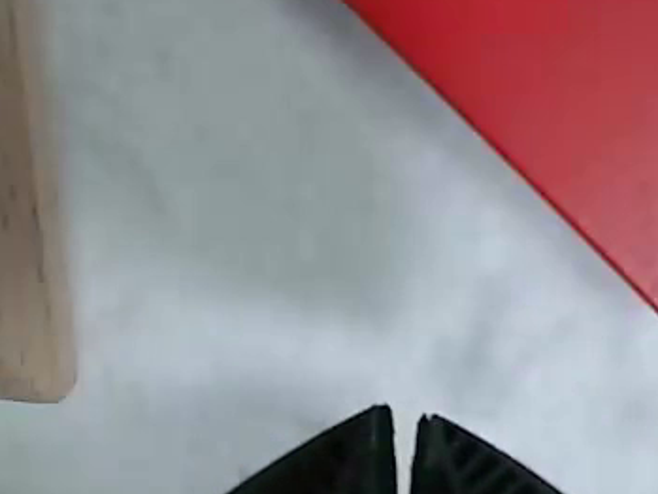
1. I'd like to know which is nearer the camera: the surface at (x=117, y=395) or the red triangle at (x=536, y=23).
the red triangle at (x=536, y=23)
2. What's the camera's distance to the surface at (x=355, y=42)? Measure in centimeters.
The depth is 12.7 centimeters.
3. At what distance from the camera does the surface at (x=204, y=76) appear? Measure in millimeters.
Estimated at 133 millimeters.
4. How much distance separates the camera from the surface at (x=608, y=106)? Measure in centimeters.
Looks like 12.1 centimeters.
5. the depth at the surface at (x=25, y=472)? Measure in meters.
It's 0.162 meters away.
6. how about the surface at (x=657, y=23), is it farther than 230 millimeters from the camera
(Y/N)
N
